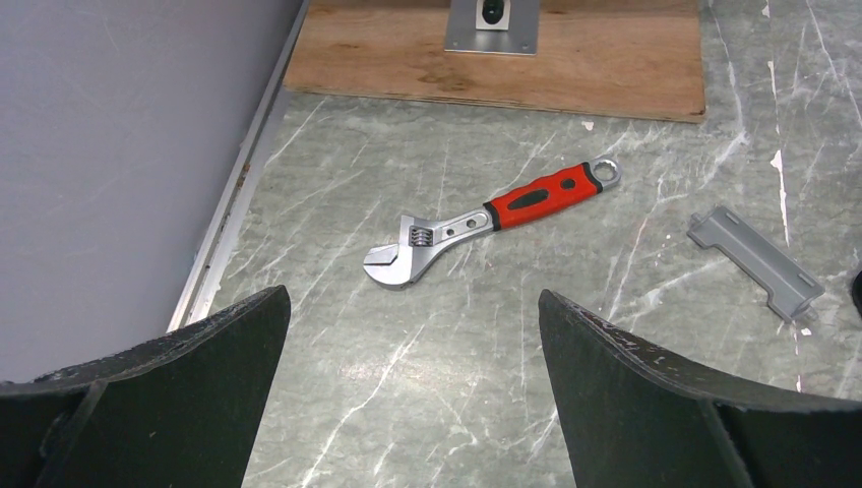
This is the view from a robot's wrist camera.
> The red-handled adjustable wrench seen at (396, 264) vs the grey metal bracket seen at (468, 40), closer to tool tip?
red-handled adjustable wrench
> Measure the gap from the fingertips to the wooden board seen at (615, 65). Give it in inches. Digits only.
17
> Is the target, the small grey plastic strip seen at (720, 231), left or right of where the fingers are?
right
